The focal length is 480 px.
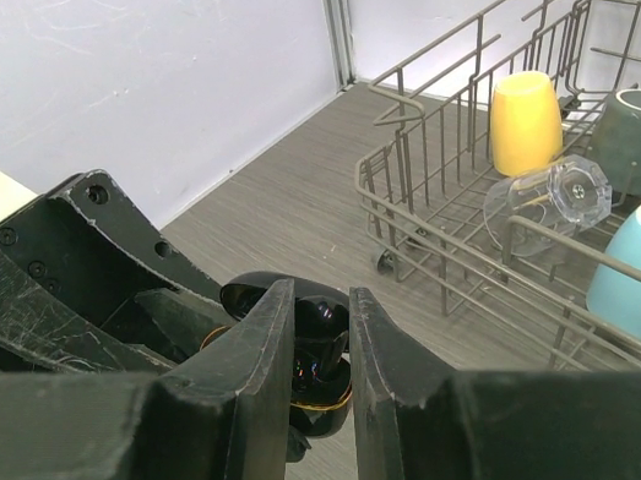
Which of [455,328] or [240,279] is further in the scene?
[455,328]

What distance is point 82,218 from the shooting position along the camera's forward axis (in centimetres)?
17.6

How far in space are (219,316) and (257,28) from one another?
70.6cm

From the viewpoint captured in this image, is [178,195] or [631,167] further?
[178,195]

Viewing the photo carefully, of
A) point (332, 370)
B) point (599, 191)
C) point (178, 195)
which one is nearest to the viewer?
point (332, 370)

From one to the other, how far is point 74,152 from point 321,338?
60.1 centimetres

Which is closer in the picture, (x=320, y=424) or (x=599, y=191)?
(x=320, y=424)

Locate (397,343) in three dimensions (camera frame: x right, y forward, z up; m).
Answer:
(0.016, 0.097, -0.021)

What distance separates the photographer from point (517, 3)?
0.670 metres

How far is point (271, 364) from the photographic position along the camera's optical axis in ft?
0.287

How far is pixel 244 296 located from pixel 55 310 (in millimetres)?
60

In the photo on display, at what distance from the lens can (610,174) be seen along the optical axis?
506 mm

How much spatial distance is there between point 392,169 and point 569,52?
0.287 metres

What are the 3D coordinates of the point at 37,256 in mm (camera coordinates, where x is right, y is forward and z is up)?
(-102, 173, -6)

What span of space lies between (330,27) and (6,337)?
2.843 ft

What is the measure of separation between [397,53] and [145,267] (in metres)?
0.795

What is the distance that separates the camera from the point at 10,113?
0.564 m

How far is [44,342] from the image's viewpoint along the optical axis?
0.148 metres

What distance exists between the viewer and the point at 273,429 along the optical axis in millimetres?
91

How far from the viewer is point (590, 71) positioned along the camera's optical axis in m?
0.665

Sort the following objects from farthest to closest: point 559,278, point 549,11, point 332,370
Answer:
point 549,11, point 559,278, point 332,370

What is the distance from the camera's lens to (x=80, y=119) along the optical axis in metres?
0.625

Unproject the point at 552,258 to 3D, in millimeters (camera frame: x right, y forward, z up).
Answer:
(242, 495, -20)
